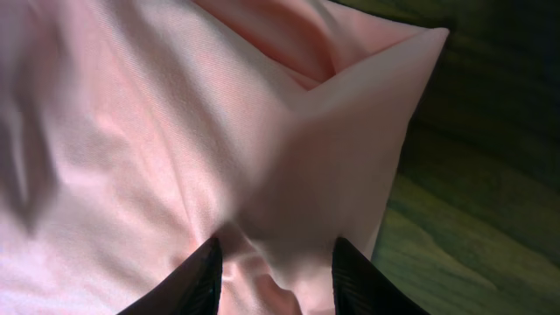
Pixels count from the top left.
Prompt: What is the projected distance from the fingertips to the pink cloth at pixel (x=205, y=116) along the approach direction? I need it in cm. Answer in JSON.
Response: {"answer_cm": 2.3}

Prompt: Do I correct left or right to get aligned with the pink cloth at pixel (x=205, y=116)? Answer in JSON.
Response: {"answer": "left"}

